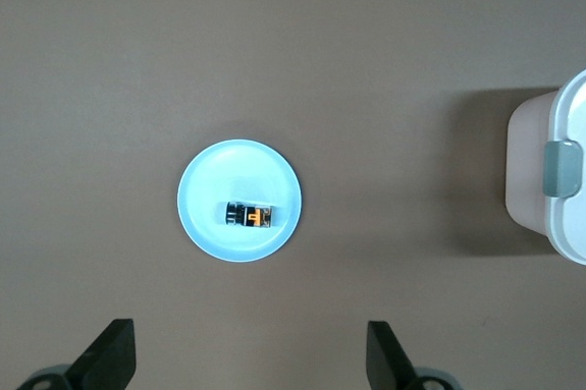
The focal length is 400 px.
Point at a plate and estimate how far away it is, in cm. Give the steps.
Position in the image: (221, 174)
Edges: (177, 201), (302, 201)
Span in the image = 302 - 177 = 125 px
True span ~ 18.8 cm
Distance from the camera = focal length * true span / span in the image = 400 * 18.8 / 125 = 60.2 cm
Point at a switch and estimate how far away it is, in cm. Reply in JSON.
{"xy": [248, 216], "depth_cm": 57.8}
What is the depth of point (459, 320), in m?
0.633
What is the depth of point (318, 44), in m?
0.585
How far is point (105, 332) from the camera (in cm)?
13.7
